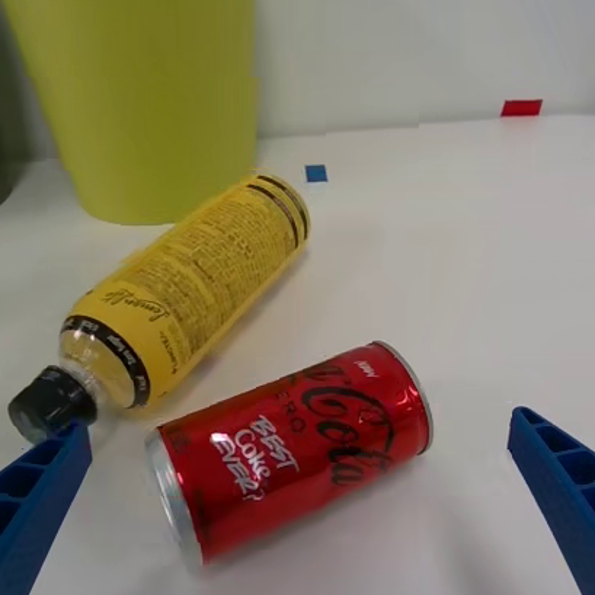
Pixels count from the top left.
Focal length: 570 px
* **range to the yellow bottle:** 254 mm
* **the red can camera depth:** 197 mm
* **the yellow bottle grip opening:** 59 mm
